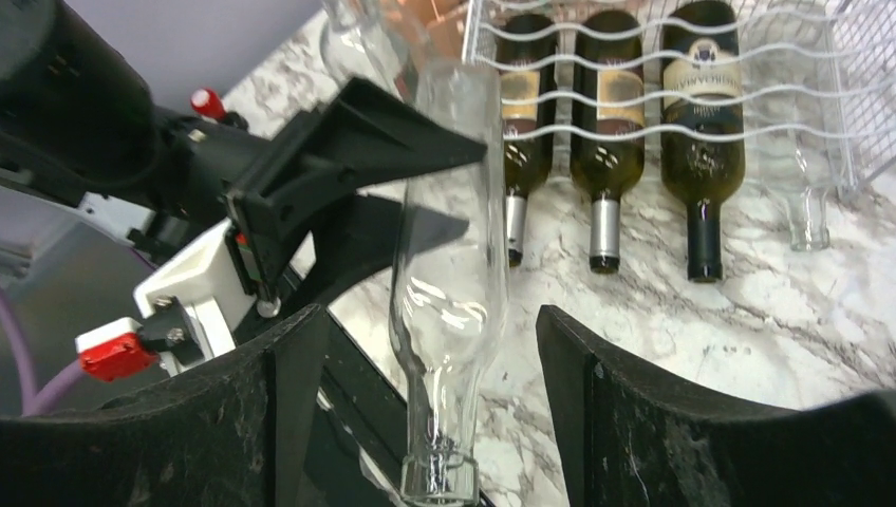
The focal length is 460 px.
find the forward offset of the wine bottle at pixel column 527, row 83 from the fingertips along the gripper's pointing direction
around 0.366 metres
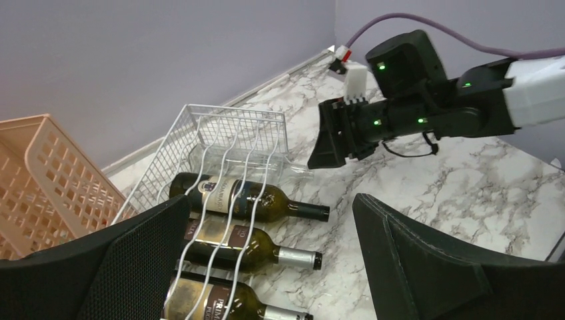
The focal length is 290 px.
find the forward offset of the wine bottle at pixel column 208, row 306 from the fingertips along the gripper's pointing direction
around 0.022 metres
